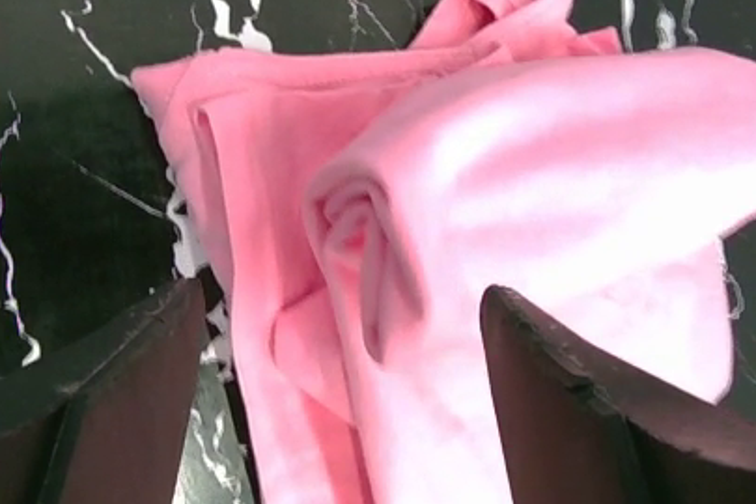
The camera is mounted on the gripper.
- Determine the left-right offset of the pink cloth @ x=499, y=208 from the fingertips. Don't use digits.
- right by forty-one millimetres
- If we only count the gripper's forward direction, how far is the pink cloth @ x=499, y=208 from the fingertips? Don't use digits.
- forty-four millimetres
